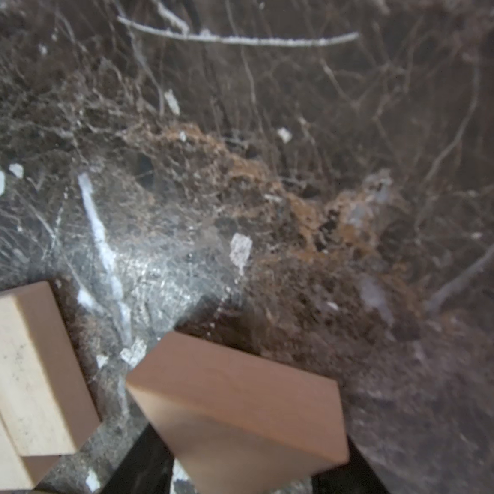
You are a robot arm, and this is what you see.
Q1. Work out how far left or right the tan rectangle at (4, 471) is from the claw. Roughly is fine. Answer in a sentence.
A1. The side offset from the fingertips to the tan rectangle at (4, 471) works out to 10 cm left.

Q2. Along the gripper frame's vertical axis, how far is the tan rectangle at (4, 471) from where the gripper points? Roughly is fine. Answer in a sentence.
A2. To bring the jaws onto the tan rectangle at (4, 471) vertically in the wrist view, the gripper should travel 4 cm down.

Q3. At what distance from the camera does the tan rectangle at (4, 471) appear? Roughly is fine. Answer in a sentence.
A3. The distance from the camera to the tan rectangle at (4, 471) is 12 cm.

